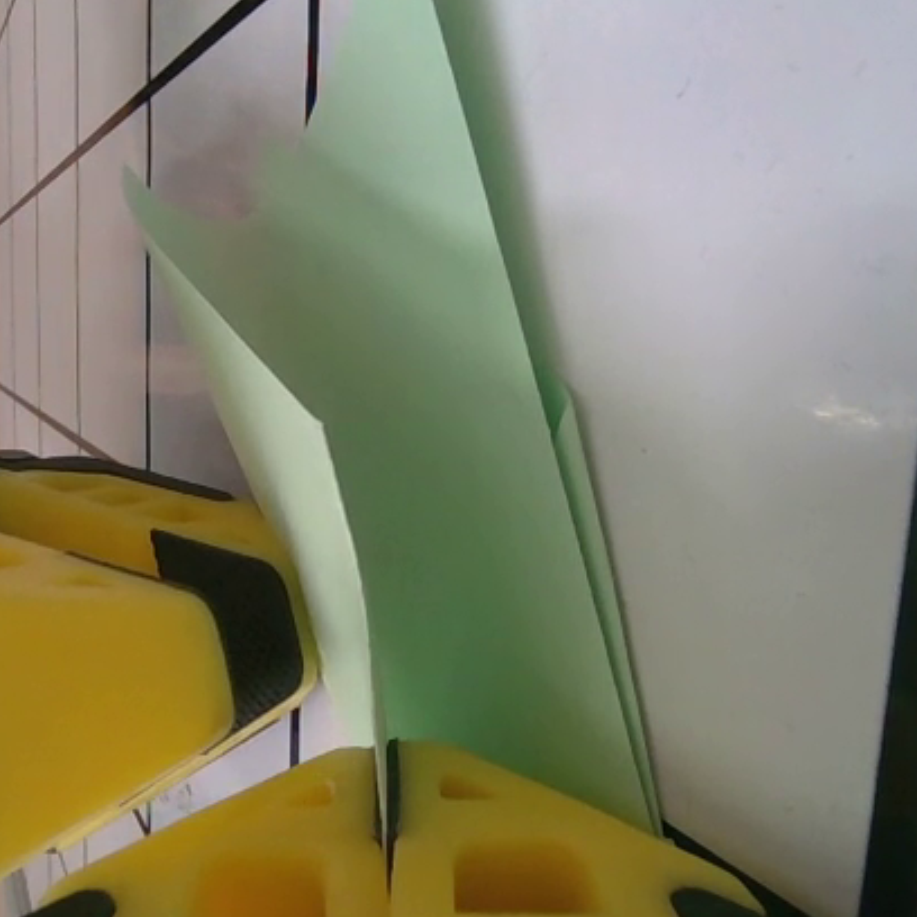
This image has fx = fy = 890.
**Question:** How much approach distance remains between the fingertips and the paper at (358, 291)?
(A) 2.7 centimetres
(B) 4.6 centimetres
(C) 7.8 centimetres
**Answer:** (B)

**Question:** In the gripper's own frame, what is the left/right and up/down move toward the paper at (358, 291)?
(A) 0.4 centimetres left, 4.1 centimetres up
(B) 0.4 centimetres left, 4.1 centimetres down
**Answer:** (A)

